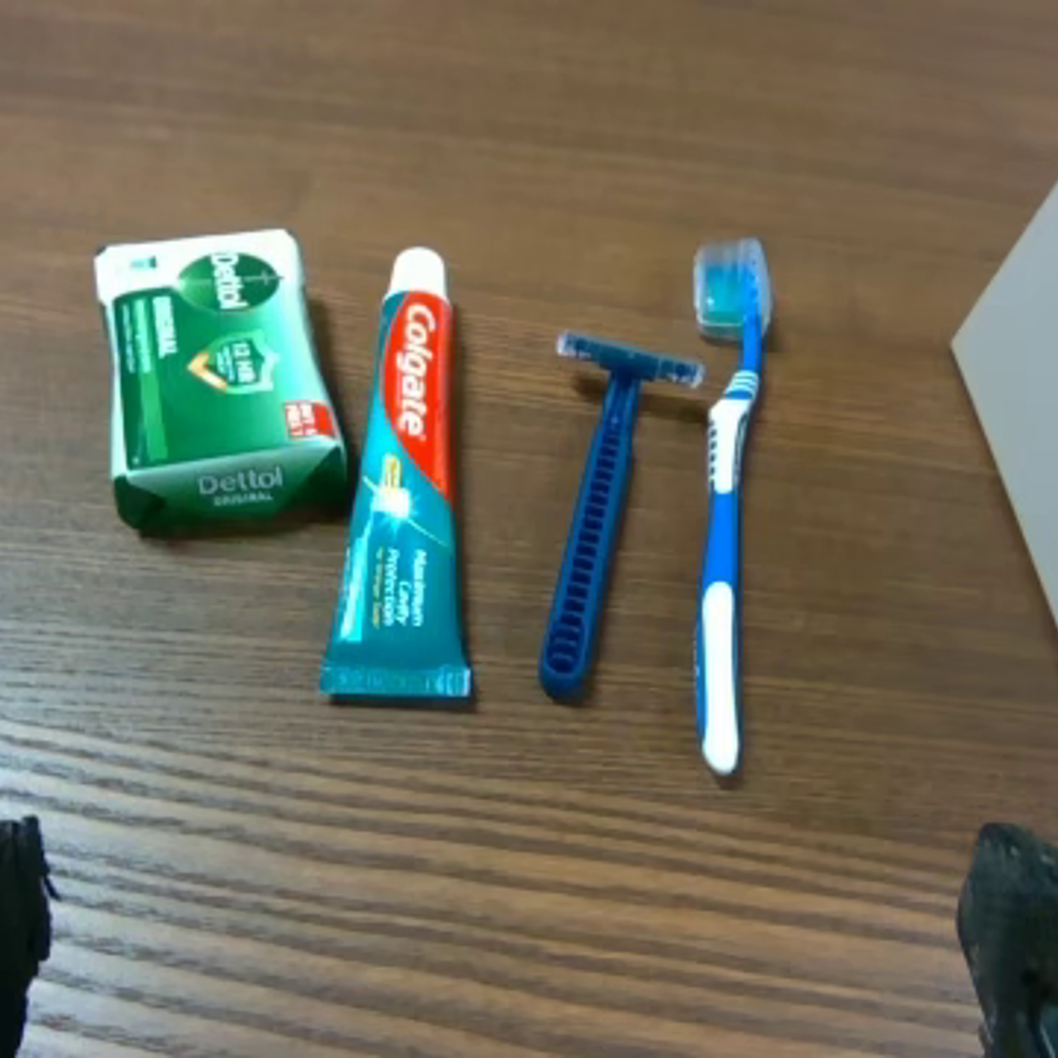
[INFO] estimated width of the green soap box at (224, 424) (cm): 5.2
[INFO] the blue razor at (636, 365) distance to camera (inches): 11.2
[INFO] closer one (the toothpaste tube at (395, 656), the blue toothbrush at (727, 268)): toothpaste tube
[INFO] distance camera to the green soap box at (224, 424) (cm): 23.5
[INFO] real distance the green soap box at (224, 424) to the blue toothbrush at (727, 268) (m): 0.178
